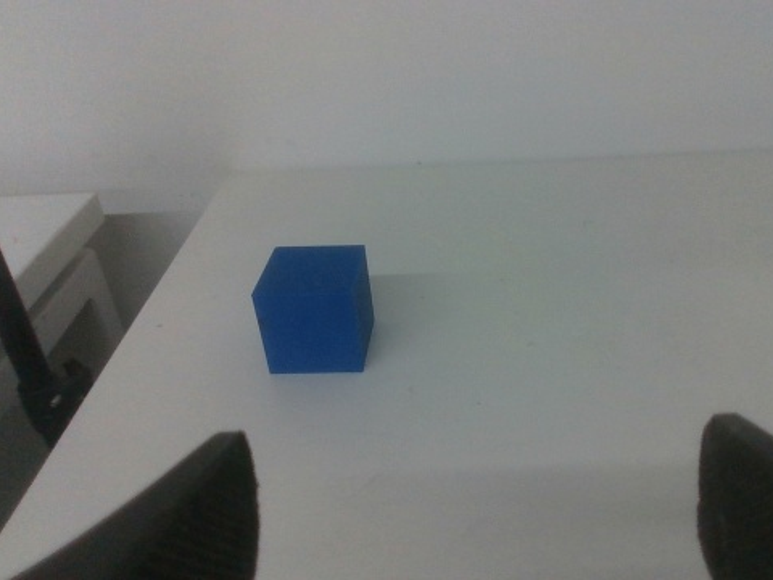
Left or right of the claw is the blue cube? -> Going by the photo, left.
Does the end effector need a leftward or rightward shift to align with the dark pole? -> Looks like left.
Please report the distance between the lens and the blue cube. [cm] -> It's 36.8 cm away.
